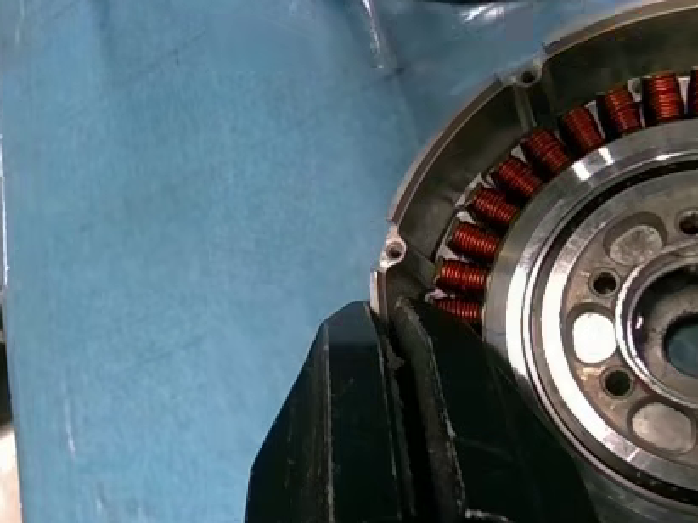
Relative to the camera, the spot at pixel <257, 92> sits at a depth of 17.8 cm.
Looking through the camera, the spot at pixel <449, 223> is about 11.3 cm away.
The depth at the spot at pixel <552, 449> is 6.6 cm.
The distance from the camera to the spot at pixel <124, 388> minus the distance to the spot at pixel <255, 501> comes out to 11.2 cm.
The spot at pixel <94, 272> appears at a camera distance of 18.8 cm.
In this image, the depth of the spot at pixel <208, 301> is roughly 17.1 cm.
